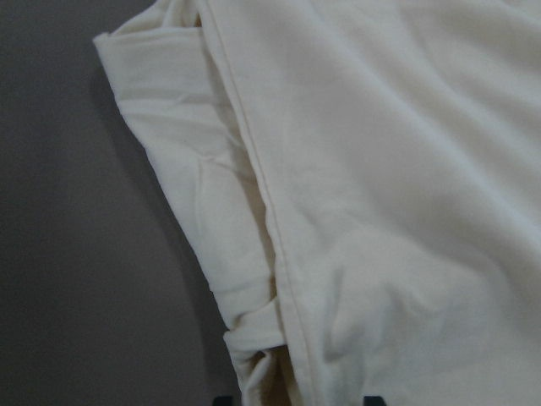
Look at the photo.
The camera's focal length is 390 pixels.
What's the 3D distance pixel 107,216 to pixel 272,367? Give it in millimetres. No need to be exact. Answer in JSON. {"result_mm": 91}
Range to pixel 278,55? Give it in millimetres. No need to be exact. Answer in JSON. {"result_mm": 169}
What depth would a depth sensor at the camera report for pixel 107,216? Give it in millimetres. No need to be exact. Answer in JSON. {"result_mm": 165}
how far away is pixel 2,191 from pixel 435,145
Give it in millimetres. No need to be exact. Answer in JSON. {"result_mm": 182}
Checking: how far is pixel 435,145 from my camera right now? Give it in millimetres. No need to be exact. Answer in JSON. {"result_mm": 166}
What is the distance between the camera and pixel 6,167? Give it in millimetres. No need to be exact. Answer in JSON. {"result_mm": 164}
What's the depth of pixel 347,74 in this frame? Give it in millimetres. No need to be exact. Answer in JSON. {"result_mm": 171}
